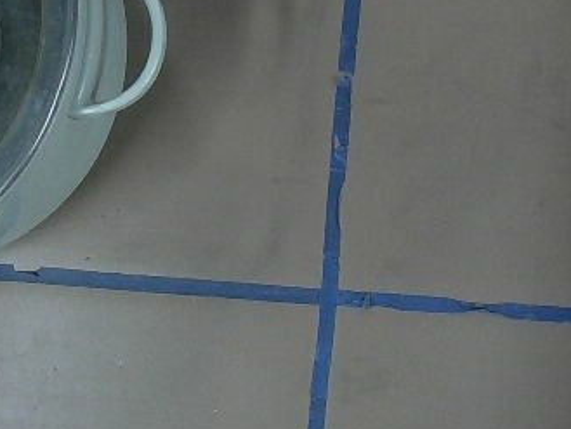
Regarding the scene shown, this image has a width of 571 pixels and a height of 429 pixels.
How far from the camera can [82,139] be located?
15.43 inches

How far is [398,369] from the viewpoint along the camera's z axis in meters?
0.489

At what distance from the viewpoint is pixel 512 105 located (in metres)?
0.486

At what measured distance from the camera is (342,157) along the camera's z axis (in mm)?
484

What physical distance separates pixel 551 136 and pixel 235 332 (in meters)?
0.223

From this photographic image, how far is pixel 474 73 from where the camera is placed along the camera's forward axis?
0.485 metres

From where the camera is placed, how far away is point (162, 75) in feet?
1.570

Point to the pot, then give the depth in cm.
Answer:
[85,150], 40.8 cm

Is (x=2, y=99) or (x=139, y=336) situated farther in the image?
(x=139, y=336)

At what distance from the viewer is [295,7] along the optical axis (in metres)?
0.480

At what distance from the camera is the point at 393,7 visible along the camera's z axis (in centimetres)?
48.2

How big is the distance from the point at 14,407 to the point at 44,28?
9.58 inches

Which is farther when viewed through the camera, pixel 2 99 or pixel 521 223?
pixel 521 223

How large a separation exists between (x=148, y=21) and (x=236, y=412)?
0.239 metres

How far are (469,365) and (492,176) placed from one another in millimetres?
115

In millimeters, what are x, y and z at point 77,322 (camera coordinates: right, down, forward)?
(-125, 65, 481)

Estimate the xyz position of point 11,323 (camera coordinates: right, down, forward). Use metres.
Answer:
(-0.165, 0.066, 0.480)
